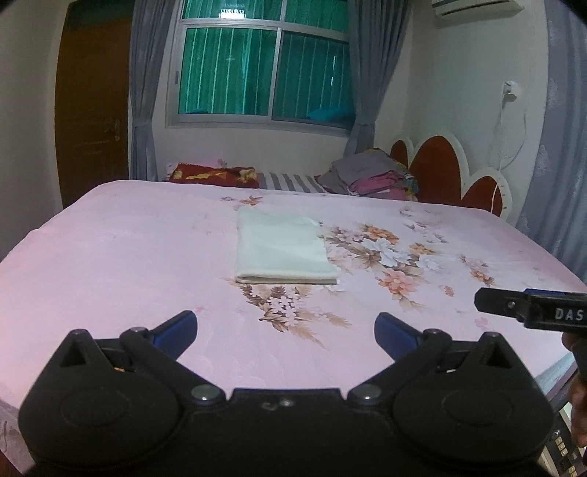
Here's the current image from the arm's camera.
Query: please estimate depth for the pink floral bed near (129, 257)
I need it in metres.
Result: 0.460 metres
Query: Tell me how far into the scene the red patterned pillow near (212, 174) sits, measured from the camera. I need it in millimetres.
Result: 1683 millimetres
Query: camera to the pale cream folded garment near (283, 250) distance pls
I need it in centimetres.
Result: 51.1 centimetres
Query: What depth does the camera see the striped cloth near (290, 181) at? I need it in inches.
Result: 82.6 inches
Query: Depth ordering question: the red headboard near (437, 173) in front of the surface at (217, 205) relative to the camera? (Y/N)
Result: N
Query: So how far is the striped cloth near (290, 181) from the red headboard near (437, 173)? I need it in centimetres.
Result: 112.0 centimetres
